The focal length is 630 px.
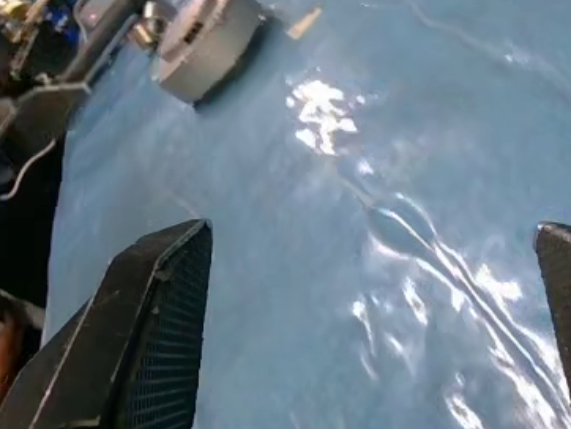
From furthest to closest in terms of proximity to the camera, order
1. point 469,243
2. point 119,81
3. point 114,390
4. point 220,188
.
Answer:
1. point 119,81
2. point 220,188
3. point 469,243
4. point 114,390

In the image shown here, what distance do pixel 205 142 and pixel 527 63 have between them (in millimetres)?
220

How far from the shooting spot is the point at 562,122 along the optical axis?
175 millimetres

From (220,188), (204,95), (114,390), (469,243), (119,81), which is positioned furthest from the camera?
(119,81)

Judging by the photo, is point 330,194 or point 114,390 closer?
point 114,390

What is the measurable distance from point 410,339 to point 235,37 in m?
0.271

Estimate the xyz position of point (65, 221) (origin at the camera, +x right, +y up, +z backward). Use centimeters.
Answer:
(-18.8, -0.6, -54.3)

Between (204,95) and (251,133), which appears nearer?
(251,133)

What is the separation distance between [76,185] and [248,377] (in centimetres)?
41.4

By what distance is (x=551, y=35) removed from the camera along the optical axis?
196mm

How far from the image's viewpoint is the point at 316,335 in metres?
0.203

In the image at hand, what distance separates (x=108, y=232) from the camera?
427mm

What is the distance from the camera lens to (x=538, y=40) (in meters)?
0.199

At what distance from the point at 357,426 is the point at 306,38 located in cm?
23.3

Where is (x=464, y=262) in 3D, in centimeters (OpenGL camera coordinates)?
(5.0, -1.3, -17.4)

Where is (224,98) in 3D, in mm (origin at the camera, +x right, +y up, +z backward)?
(-38, 73, -395)

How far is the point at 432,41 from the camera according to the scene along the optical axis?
245 millimetres

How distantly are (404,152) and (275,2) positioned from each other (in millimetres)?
234

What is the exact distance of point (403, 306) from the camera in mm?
181

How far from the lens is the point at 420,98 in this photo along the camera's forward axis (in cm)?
23.2

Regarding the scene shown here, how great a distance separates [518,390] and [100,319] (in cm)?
10.5

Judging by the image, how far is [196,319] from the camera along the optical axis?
0.301ft

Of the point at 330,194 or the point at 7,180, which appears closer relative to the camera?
the point at 330,194
